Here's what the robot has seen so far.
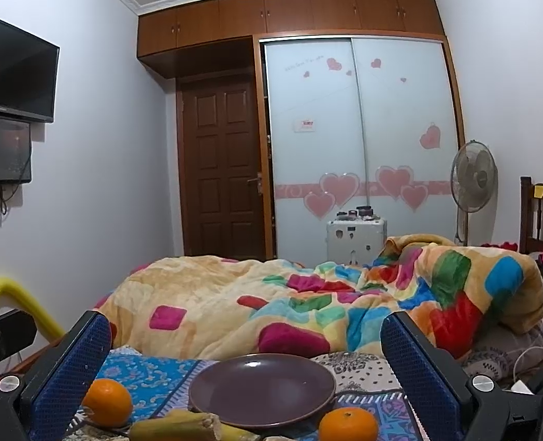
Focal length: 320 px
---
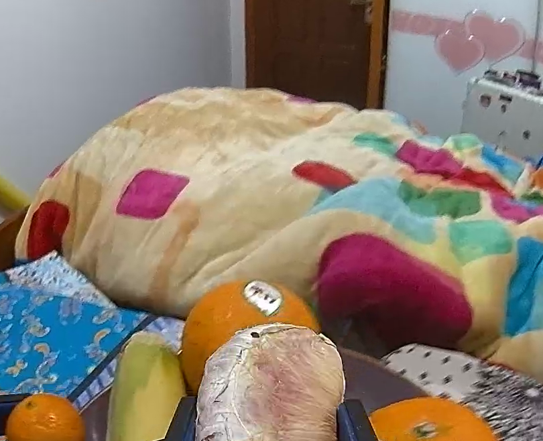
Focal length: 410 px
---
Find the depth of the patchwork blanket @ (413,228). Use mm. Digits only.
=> 446
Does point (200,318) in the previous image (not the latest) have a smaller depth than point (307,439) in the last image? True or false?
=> false
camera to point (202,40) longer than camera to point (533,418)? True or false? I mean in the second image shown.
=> true
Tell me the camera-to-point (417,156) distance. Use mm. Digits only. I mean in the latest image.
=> 800
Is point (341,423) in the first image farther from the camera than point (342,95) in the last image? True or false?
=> false
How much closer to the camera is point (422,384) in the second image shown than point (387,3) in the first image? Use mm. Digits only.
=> 1762
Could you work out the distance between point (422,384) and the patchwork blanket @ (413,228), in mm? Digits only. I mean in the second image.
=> 219
